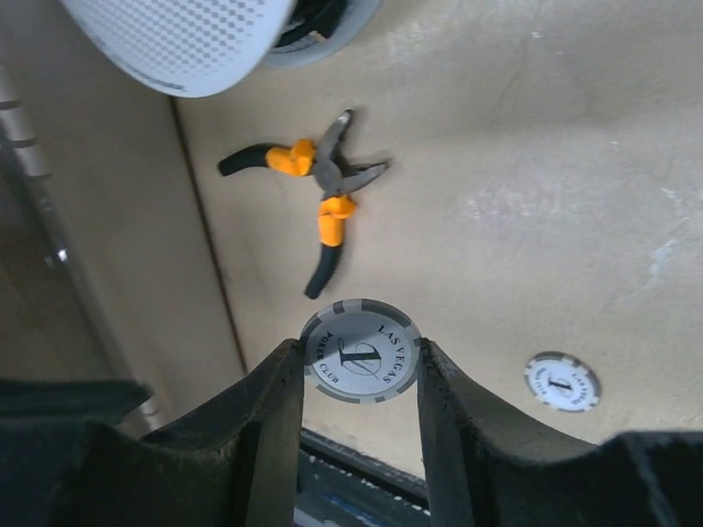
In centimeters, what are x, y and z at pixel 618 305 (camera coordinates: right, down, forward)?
(12.4, 2.0, 21.5)

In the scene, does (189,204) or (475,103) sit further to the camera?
(189,204)

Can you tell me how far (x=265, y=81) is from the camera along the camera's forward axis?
0.28m

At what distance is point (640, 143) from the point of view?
177 mm

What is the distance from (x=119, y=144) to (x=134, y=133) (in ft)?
0.05

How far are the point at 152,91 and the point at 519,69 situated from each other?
248 millimetres

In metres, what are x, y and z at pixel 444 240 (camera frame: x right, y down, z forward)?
(0.051, -0.012, 0.259)

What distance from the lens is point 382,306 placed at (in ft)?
0.46

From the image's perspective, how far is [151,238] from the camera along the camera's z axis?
1.144 feet

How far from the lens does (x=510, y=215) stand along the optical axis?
22.7cm

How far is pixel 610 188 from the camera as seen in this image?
7.57 inches

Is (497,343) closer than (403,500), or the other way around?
(497,343)

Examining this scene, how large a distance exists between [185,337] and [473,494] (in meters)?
0.37

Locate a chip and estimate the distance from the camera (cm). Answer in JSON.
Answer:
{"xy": [360, 352], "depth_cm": 14.7}

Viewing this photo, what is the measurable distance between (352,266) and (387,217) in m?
0.05

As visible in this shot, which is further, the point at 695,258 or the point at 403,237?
the point at 403,237

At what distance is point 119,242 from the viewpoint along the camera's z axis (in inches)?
12.72

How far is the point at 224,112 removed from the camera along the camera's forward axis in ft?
1.04
